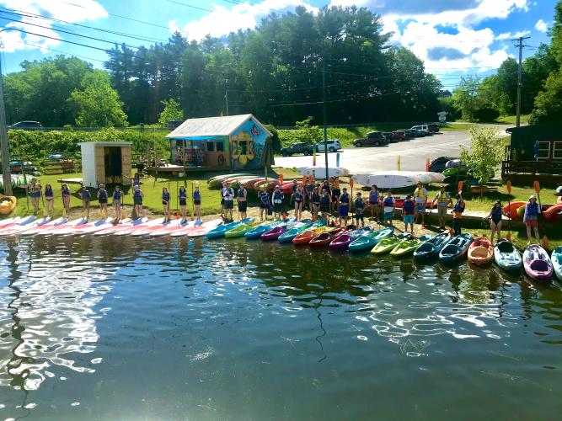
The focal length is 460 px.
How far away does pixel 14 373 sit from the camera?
868 cm

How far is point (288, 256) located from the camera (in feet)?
55.5

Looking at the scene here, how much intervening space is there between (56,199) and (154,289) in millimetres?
18045

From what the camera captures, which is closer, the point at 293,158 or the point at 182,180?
the point at 182,180

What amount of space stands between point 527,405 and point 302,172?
23.4m

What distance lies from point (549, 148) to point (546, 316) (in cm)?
2268

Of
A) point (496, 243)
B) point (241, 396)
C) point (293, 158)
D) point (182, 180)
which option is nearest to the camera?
point (241, 396)

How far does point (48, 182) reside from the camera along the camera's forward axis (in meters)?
33.6

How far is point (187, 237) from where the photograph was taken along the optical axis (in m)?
20.4

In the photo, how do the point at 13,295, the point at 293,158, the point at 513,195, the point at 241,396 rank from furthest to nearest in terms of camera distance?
1. the point at 293,158
2. the point at 513,195
3. the point at 13,295
4. the point at 241,396

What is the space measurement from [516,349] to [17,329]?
10.9 meters

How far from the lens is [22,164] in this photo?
27.0 meters

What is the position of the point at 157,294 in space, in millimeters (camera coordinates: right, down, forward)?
(-3433, 2339, 12898)

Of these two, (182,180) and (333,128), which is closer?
(182,180)

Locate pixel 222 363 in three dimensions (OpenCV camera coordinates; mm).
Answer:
(-1125, 2959, 8945)

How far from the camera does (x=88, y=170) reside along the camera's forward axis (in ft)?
97.3

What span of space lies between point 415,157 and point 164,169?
2283cm

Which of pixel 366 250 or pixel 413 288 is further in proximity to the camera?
pixel 366 250

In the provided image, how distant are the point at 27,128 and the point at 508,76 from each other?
7454cm

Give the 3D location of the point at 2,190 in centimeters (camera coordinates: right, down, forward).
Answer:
(-1745, -124, 2892)

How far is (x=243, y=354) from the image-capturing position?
30.4ft

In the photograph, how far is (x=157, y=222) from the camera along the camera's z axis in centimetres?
2223

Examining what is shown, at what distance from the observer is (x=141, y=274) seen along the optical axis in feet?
48.5
